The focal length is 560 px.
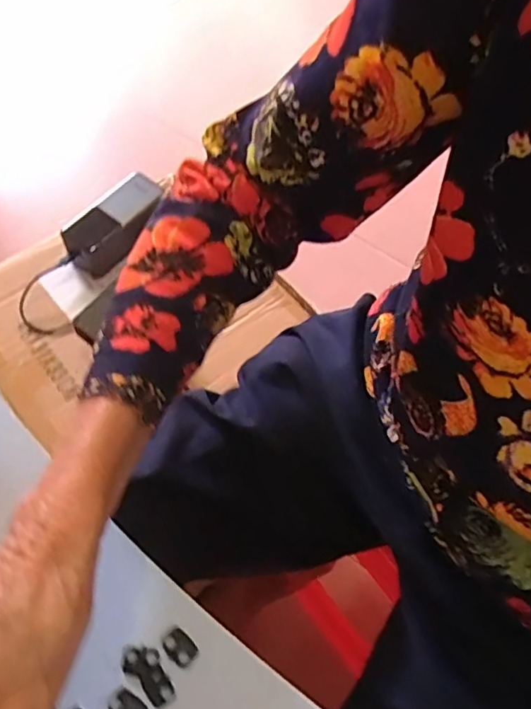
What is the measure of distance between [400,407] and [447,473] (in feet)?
0.174

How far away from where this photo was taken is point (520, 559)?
35.3cm

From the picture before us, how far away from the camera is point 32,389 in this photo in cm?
60.9

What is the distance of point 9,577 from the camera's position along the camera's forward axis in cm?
22.0

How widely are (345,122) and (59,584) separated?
0.245 m

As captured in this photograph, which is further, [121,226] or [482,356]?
[121,226]

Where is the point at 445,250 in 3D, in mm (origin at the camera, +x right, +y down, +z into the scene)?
(95, -55, 296)

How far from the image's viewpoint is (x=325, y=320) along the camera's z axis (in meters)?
0.543

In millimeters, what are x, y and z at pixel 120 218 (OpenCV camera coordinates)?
(-170, -159, 662)

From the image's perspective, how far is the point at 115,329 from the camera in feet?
0.951

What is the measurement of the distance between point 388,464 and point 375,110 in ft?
0.926

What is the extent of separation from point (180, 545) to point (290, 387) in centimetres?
15.4

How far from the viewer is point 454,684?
1.324 ft

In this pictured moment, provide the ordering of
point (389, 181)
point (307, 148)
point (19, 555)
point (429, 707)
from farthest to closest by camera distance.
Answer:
point (429, 707) > point (389, 181) > point (307, 148) > point (19, 555)

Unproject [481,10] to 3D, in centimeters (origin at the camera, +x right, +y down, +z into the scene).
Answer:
(9.0, -14.2, 23.1)

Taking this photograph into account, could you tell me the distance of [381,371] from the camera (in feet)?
1.448

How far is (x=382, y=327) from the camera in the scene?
47.1 cm

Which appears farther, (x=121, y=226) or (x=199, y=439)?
(x=121, y=226)

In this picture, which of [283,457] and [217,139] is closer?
[217,139]

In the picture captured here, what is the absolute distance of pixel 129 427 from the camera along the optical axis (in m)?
0.268

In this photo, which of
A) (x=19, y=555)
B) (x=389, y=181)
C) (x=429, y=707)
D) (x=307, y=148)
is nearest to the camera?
(x=19, y=555)

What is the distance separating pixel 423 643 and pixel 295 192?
1.120 feet

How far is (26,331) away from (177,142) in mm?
1790
